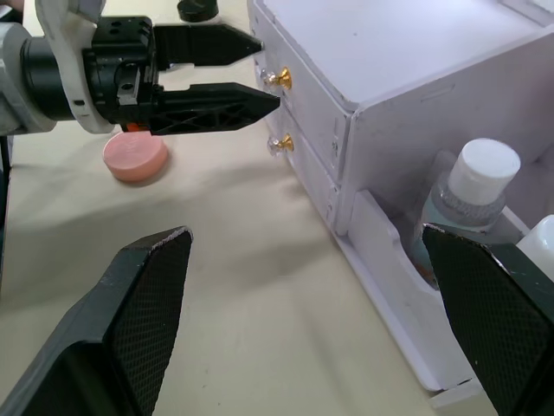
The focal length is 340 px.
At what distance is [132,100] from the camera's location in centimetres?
17.5

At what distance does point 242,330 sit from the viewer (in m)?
0.21

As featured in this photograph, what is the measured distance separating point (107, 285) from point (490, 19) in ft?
0.70

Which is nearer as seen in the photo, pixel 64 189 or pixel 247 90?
pixel 247 90

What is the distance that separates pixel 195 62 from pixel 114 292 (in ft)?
0.73

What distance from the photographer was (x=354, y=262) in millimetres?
219

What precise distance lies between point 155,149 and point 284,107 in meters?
0.13

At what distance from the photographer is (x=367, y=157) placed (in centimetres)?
17.5

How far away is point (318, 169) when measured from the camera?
0.684 feet

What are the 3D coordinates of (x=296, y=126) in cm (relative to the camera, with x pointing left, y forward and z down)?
(-1.3, 22.2, -5.1)

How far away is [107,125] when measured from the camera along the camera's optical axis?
0.648ft

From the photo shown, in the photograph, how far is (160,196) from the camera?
279 mm

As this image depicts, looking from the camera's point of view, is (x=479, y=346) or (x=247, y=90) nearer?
(x=479, y=346)

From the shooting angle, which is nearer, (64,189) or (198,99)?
(198,99)

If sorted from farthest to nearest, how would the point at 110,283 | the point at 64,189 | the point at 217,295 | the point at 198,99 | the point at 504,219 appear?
the point at 64,189 > the point at 217,295 > the point at 198,99 > the point at 504,219 > the point at 110,283

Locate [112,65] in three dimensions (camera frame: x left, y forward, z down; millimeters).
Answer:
(89, 181, -74)

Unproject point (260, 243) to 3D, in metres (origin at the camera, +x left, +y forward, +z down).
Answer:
(0.012, 0.246, 0.029)

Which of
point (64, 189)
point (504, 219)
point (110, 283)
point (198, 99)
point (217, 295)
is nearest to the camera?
point (110, 283)

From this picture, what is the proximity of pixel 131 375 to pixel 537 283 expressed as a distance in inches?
3.12

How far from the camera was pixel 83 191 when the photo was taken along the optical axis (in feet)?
0.94

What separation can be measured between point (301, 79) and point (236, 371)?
17.0cm

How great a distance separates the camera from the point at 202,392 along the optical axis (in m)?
0.19

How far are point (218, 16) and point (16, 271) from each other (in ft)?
1.25
